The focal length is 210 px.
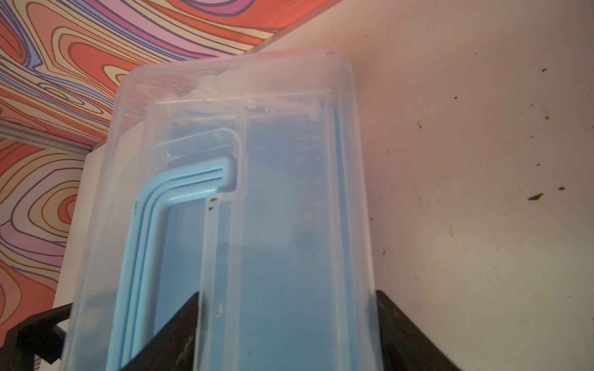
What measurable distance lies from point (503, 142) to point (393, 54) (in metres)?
0.124

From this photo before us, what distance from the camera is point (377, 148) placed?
0.201 meters

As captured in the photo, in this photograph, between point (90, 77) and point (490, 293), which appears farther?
point (90, 77)

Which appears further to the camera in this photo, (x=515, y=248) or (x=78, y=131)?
(x=78, y=131)

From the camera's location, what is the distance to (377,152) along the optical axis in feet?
0.657

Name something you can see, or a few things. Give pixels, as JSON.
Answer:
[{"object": "clear lid", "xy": [257, 96]}, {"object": "blue handle", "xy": [154, 205]}]

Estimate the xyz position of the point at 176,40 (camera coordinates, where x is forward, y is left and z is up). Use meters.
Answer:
(0.356, 0.186, 0.234)

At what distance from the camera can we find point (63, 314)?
0.665 feet

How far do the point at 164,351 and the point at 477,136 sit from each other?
230mm

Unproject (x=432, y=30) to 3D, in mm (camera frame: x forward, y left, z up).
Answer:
(198, -141, 139)

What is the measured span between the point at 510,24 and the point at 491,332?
22.0 centimetres

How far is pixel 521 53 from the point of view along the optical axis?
160mm

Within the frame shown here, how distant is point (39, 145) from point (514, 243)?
1052 mm

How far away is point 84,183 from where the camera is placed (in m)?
0.646

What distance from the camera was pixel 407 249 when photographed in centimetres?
17.3

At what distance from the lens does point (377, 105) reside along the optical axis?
210 mm

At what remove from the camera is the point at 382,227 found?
0.185 metres

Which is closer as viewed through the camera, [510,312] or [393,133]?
[510,312]
